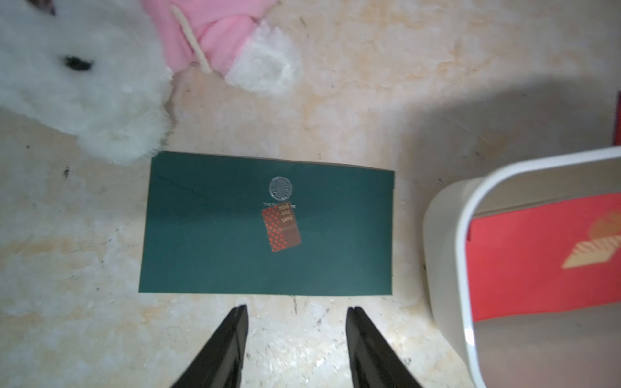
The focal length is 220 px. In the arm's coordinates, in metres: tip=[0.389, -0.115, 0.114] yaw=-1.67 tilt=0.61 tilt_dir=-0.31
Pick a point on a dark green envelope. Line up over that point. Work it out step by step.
Dark green envelope: at (218, 242)
Spot straight below the gripper: (285, 269)
Offset right in the image ≈ -0.059 m
Offset up in the image ≈ 0.024 m
Image right, in the arm's axes = (cos(yaw), sin(yaw)) = (cos(-1.67), sin(-1.67)) = (-0.099, -0.995)
Image up, in the arm's axes = (-sin(yaw), cos(yaw)) = (0.995, -0.099)
Move = offset right × image right + offset up × image up = -0.059 × (-0.099, -0.995) + 0.024 × (0.995, -0.099) = (0.030, 0.056) m
Target = tip + move = (0.389, -0.115) + (0.030, 0.056) = (0.419, -0.059) m
Distance to move = √(0.030² + 0.056²) = 0.064 m
Lined up already (within 0.02 m)? 0.064 ≥ 0.02, so no
